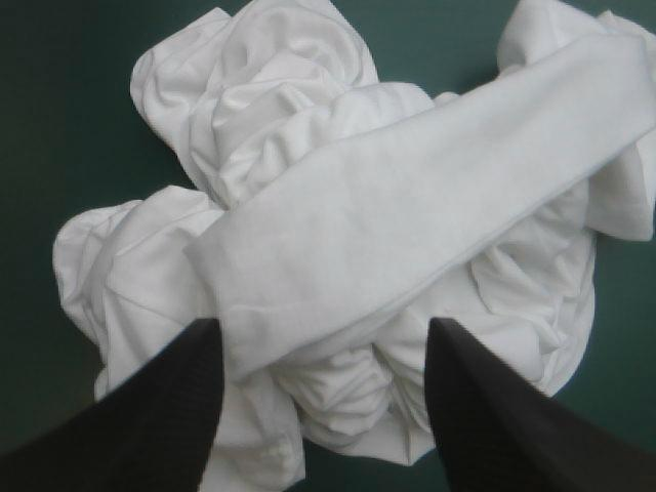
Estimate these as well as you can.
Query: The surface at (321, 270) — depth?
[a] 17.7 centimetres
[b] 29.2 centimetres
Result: [a]
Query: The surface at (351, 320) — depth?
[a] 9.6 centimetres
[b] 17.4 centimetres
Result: [b]
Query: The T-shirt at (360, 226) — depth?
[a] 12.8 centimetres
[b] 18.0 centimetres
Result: [b]
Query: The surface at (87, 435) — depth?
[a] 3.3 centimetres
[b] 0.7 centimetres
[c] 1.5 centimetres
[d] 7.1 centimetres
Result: [d]
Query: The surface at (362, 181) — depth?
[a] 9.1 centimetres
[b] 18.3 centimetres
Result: [b]
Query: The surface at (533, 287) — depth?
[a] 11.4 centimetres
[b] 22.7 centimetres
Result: [b]
